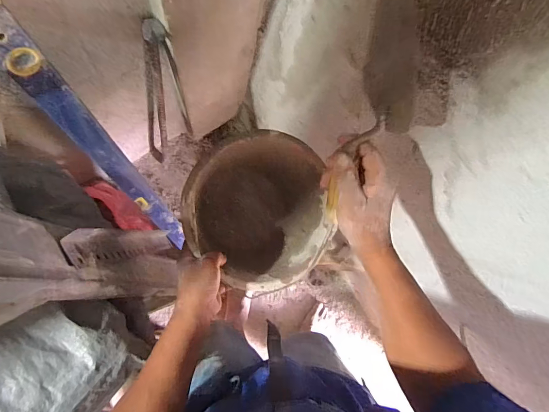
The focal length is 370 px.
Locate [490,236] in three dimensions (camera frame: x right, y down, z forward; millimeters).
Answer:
(291, 43, 506)

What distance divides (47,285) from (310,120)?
63.4cm

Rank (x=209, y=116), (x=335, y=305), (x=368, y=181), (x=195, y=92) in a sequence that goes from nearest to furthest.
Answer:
(x=368, y=181) → (x=195, y=92) → (x=209, y=116) → (x=335, y=305)

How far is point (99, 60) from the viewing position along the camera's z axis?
25.28 inches

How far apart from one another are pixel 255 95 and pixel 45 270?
2.731 feet

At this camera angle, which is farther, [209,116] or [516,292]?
[209,116]

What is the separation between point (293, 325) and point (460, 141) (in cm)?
103.6

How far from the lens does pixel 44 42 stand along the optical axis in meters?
0.540

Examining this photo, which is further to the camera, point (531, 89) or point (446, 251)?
point (446, 251)

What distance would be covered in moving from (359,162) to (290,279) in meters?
0.259

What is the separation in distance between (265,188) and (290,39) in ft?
0.921

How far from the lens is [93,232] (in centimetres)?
42.7

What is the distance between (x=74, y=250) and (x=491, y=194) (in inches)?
19.03

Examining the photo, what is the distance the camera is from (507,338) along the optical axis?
0.620 meters

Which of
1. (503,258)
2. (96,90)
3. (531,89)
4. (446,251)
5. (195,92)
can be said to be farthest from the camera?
(195,92)

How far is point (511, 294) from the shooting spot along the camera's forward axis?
534 mm

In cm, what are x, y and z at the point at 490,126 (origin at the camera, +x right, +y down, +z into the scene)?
(22.8, -8.3, 39.6)

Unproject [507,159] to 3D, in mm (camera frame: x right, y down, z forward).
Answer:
(249, -49, 401)

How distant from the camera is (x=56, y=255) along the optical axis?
34.7 cm

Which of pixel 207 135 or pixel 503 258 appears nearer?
pixel 503 258

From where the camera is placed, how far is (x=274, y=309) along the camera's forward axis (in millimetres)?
1340

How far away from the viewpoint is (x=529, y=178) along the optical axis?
38.7cm

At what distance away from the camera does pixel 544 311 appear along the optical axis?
19.45 inches
